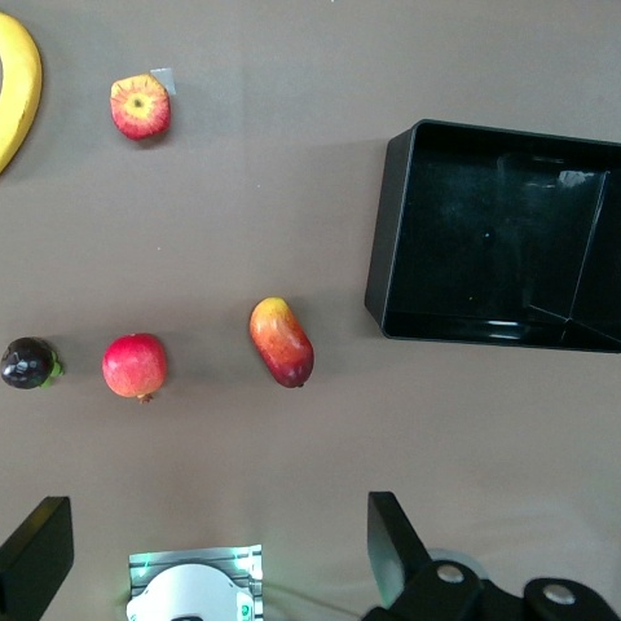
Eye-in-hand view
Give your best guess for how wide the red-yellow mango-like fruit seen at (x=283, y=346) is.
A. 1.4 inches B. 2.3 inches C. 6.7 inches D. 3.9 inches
B. 2.3 inches
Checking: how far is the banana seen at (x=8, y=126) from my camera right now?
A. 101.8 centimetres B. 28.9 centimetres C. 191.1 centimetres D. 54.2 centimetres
D. 54.2 centimetres
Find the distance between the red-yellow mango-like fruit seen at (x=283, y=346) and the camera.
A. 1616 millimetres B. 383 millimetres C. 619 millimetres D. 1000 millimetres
C. 619 millimetres
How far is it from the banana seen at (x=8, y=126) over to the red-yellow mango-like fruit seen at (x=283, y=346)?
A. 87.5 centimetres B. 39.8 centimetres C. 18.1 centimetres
B. 39.8 centimetres
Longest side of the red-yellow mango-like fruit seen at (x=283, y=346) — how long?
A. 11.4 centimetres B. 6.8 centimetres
A. 11.4 centimetres
